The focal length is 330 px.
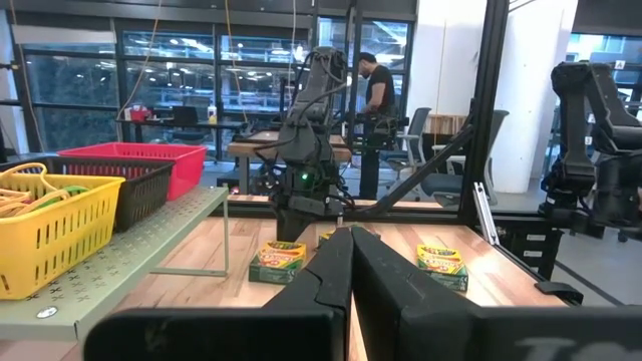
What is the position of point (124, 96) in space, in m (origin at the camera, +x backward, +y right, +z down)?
(-3.658, -2.254, -0.991)

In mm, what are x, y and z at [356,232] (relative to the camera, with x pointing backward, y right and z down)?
(-101, 10, 15)

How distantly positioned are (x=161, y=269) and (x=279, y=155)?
0.853 ft

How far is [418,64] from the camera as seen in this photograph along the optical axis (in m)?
3.845

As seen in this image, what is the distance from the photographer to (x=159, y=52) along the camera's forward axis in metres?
3.599

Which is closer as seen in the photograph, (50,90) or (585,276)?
(585,276)

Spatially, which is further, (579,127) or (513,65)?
(513,65)

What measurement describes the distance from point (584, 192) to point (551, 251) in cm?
16.4

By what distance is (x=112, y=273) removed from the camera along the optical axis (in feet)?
0.780

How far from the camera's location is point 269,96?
374.0cm

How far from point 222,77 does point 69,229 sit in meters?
3.803

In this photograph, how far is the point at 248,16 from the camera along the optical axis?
3.611m

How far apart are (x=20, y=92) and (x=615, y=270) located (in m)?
5.950

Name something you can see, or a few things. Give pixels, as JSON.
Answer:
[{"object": "person", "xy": [379, 85]}]

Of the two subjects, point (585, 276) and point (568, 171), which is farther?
point (585, 276)

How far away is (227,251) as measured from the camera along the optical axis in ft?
1.677

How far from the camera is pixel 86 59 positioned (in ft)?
11.722

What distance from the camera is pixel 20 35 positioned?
3.479m
